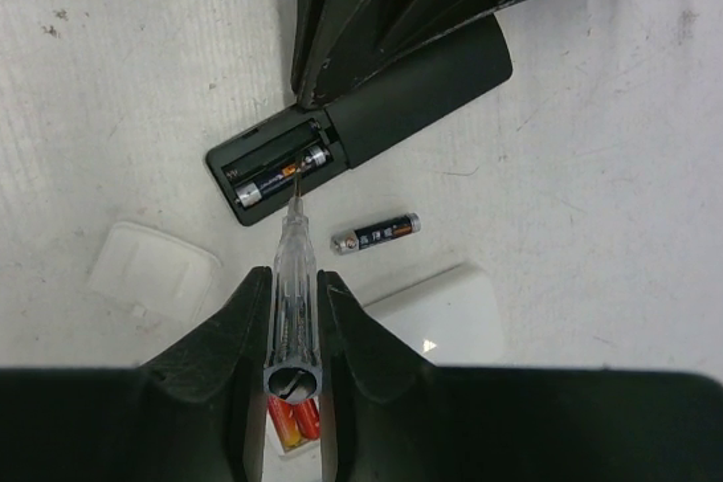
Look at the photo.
1. Viewing this photo on a small screen that starts at the top and scrolls down, which of the frosted white square or the slim black plastic remote control comes into view first?
Options: the frosted white square | the slim black plastic remote control
the slim black plastic remote control
2. Turn this photo 90° to the right: does the frosted white square end up below or above the slim black plastic remote control?
Options: below | above
above
3. If this photo were mirrored by mistake, on which side of the frosted white square would the slim black plastic remote control appear, left or right?
Options: right | left
left
